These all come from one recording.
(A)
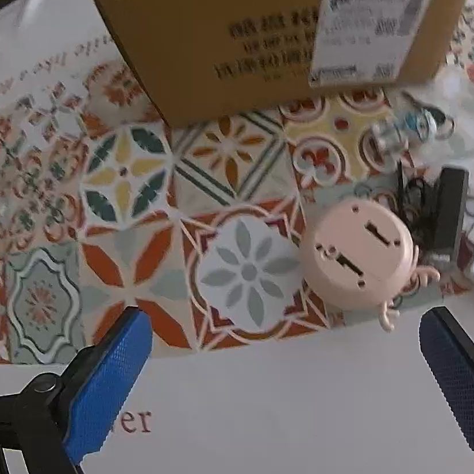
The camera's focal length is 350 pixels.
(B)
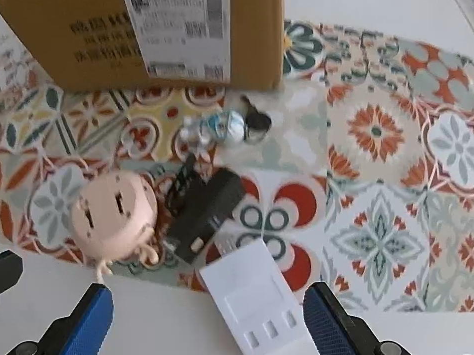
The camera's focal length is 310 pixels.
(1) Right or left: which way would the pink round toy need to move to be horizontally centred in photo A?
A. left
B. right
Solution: A
